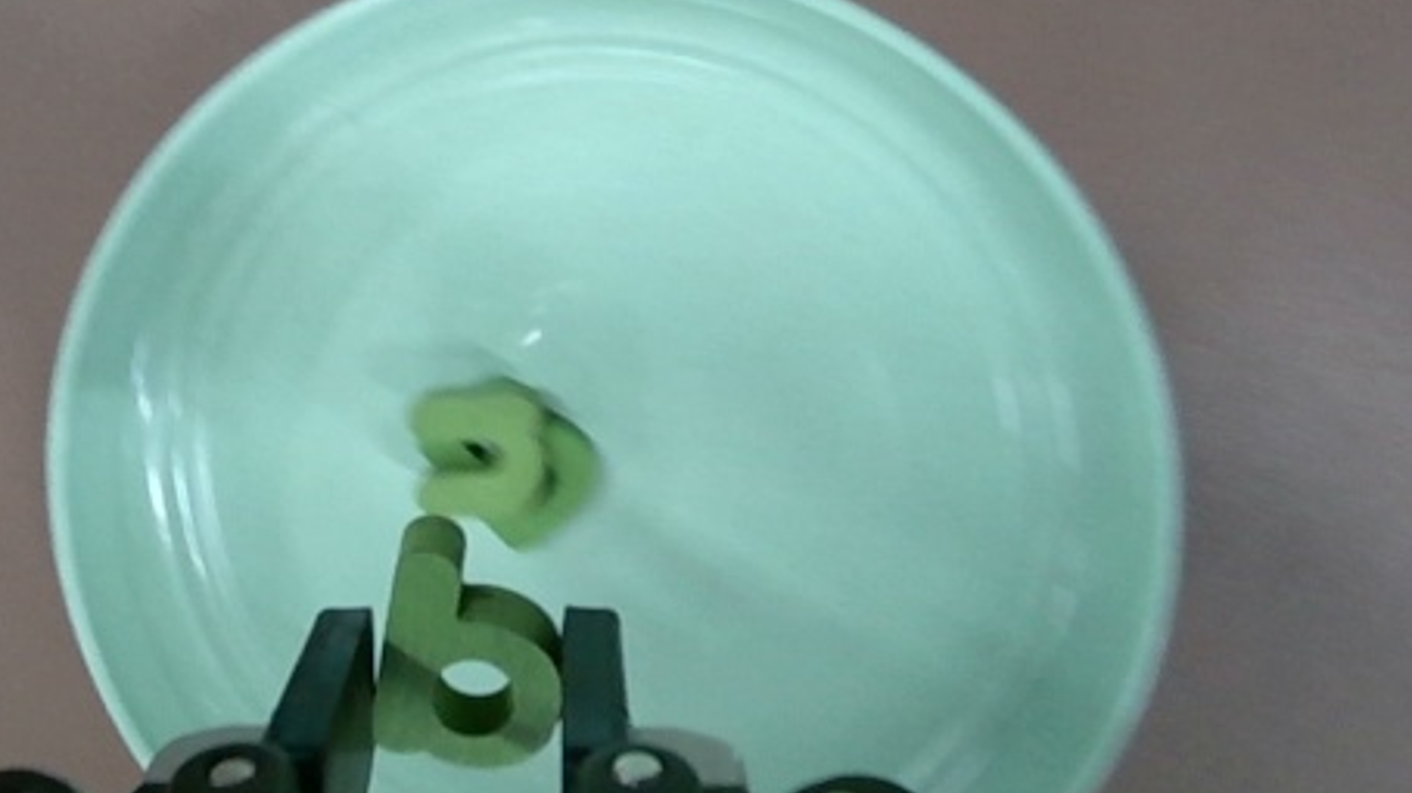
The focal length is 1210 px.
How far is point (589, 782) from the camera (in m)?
0.117
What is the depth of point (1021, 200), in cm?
20.2
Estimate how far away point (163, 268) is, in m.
0.224
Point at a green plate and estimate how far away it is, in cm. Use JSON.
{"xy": [648, 185], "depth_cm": 22.5}
